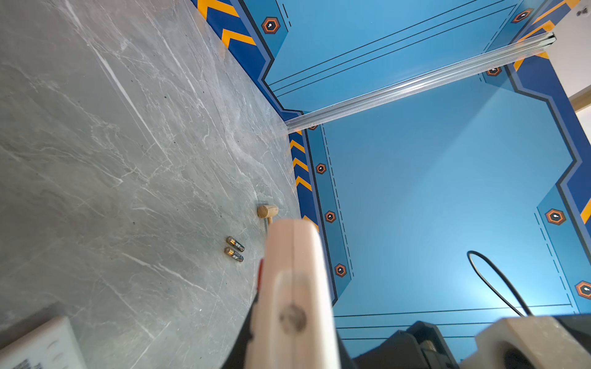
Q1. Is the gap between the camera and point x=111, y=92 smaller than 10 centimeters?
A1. no

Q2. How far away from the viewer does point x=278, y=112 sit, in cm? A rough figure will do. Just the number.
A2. 87

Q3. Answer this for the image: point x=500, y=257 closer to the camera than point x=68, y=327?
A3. no

